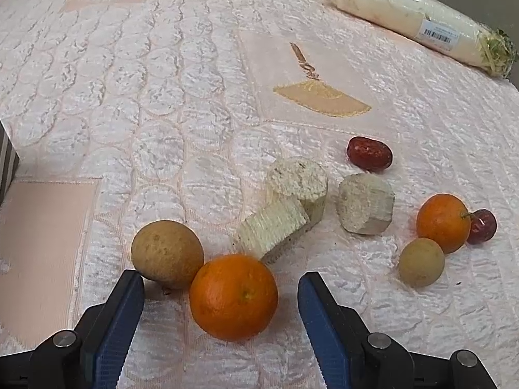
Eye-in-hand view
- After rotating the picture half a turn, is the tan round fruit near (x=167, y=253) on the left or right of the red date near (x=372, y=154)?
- right
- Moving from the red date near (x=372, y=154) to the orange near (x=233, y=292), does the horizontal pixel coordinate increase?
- no
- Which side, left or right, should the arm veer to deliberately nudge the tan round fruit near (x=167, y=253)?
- left
